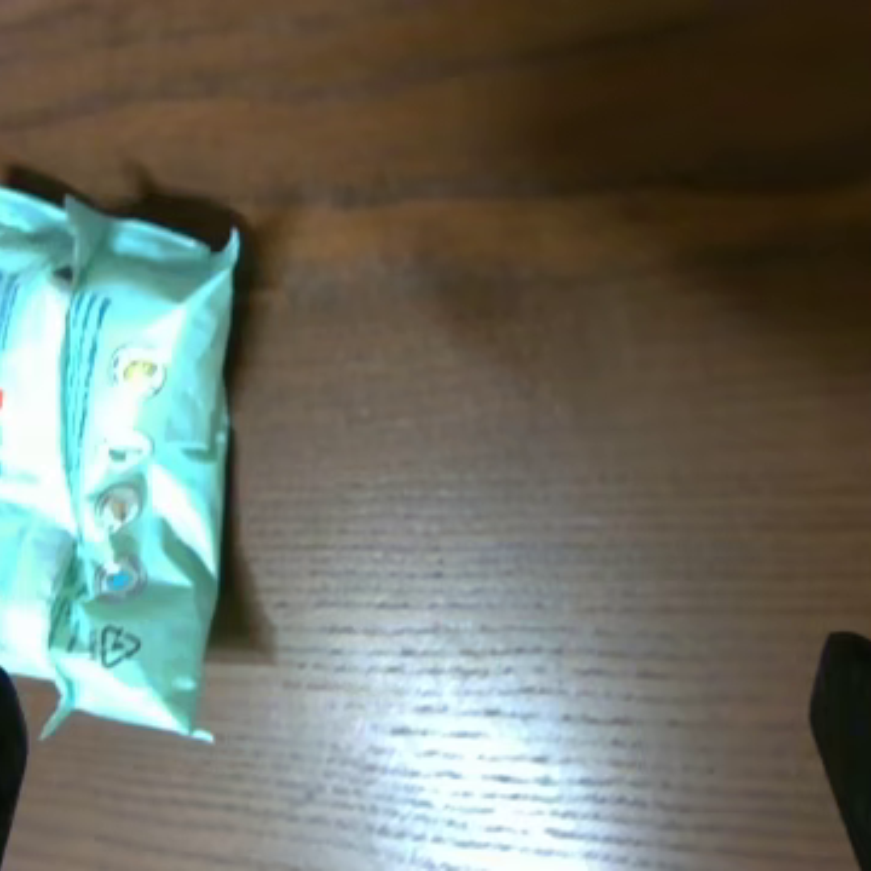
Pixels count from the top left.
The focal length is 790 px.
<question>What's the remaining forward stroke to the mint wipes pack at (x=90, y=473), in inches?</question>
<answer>Roughly 3.4 in.</answer>
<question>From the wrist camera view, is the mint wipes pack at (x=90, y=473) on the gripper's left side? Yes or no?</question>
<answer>Yes.</answer>
